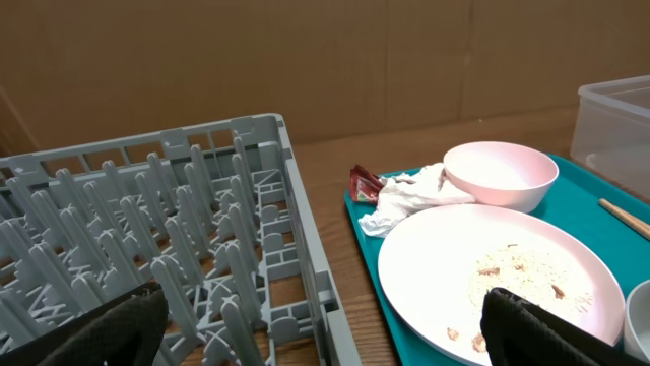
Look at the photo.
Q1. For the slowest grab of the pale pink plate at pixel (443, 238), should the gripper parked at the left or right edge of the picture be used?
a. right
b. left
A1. b

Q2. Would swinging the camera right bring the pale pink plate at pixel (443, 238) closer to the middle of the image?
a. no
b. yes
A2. b

